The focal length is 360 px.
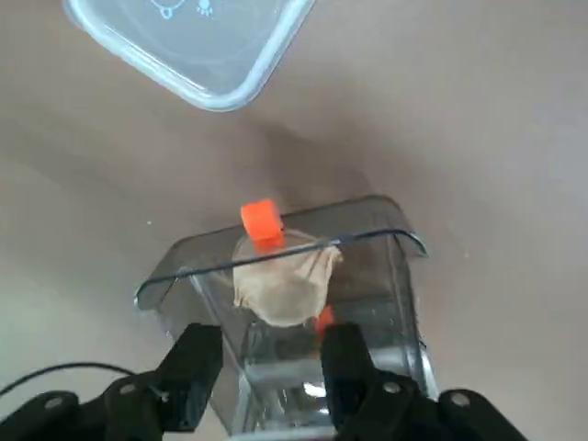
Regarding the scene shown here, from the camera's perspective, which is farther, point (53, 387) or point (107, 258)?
point (53, 387)

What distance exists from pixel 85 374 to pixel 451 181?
0.363m

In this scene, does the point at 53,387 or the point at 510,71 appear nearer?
the point at 510,71

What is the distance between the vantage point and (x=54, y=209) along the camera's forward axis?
0.829 feet

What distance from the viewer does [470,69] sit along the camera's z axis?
7.66 inches

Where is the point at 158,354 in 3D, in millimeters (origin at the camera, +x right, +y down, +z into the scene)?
(-124, 117, 318)

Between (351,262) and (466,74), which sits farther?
(351,262)

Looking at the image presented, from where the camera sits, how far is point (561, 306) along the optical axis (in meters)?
0.268

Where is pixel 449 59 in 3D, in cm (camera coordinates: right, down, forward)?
(8.4, -9.0, 19.3)

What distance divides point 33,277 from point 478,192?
34.0cm

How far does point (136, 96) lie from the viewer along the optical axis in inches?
8.33

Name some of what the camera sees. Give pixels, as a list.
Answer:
- clear drawer (369,292)

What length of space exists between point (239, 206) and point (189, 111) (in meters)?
0.068

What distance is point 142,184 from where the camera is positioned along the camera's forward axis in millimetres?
239

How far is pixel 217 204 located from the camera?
244 mm

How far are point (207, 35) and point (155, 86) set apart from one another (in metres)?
0.044

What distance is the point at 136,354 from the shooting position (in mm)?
320

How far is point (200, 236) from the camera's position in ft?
0.839
